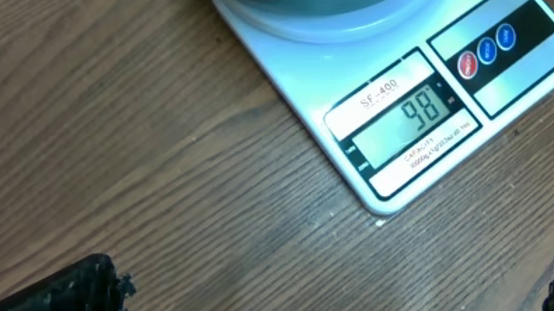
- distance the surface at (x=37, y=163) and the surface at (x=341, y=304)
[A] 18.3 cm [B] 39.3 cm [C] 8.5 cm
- [A] 18.3 cm
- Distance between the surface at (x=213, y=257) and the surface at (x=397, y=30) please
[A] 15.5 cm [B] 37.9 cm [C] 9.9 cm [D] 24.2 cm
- [A] 15.5 cm
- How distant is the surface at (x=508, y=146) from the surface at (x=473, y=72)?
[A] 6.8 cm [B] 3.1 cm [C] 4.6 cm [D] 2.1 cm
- [C] 4.6 cm
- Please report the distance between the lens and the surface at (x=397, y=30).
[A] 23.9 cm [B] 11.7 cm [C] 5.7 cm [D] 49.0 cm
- [A] 23.9 cm
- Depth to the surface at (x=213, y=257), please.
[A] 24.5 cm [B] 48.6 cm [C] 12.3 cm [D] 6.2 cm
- [A] 24.5 cm
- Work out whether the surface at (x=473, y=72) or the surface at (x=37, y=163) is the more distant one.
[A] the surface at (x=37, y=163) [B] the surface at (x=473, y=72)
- [A] the surface at (x=37, y=163)
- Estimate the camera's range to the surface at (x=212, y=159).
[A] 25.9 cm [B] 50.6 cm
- [A] 25.9 cm
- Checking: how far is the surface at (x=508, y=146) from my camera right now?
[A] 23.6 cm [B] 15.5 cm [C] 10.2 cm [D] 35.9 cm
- [A] 23.6 cm
